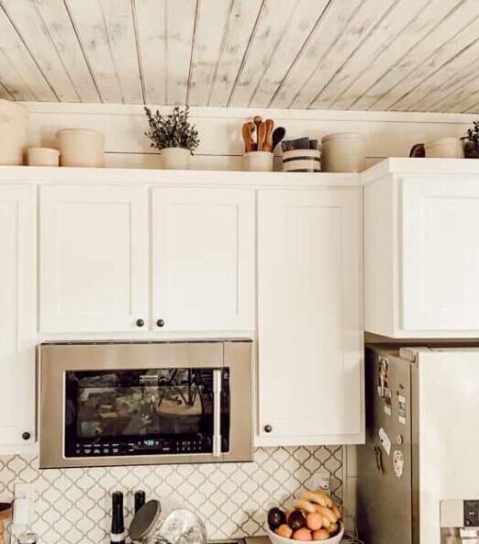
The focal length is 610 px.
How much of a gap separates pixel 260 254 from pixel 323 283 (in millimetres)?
249

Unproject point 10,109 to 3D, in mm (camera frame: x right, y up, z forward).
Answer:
(-799, 567, 2132)

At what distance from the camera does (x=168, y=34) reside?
1.69 m

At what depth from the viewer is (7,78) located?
2055 mm

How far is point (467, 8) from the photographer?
1.53m

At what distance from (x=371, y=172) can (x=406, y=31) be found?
534 millimetres

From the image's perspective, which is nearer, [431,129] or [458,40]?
[458,40]

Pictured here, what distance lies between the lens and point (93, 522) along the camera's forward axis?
2363mm

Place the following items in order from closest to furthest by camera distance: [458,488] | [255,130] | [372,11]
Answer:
[372,11]
[458,488]
[255,130]

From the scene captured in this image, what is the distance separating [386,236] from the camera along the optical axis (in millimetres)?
2017

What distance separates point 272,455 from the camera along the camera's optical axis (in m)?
2.46

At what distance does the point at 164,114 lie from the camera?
237 centimetres

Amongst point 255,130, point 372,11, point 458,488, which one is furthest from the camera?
point 255,130

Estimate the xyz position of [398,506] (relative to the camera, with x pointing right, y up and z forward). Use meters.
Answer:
(0.51, -0.76, 1.99)

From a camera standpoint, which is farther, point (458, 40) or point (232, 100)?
point (232, 100)

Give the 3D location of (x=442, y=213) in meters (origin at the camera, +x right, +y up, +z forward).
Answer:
(0.65, 0.19, 1.97)

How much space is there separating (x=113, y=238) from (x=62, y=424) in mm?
640

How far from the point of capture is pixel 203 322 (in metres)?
2.12

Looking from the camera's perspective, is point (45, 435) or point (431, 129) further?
point (431, 129)

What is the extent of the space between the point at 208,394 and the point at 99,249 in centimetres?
62

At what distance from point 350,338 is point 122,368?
2.63ft

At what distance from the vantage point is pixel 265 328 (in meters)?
2.15

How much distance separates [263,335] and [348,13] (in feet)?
3.54
